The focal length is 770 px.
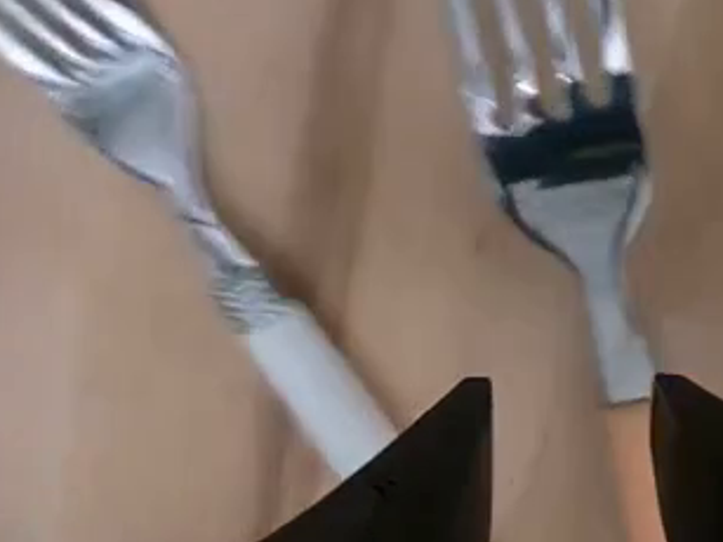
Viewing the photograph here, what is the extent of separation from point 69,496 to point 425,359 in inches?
3.39

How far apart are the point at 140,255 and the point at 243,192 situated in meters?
0.025

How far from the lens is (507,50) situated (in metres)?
0.121

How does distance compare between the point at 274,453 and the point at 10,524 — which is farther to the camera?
the point at 10,524

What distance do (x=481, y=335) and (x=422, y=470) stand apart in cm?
6.6

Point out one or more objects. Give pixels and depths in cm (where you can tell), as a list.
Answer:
- pale orange handle (646,514)
- white handle (333,399): 14.4 cm

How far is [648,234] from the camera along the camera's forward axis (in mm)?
124

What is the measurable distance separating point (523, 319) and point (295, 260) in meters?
0.043

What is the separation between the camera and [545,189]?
122 millimetres

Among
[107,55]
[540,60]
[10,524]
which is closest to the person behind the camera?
[540,60]

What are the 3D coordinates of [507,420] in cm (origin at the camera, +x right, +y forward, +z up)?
(2.8, 14.2, -2.8)

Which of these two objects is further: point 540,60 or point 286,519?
point 286,519

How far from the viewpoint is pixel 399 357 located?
14.4 cm

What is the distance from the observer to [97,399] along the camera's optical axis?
0.166 meters

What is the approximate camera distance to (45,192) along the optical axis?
0.507 feet

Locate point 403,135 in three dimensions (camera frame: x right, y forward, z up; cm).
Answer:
(0.8, 13.1, 2.3)

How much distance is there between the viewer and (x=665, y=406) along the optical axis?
0.092 metres

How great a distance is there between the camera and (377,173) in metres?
0.134
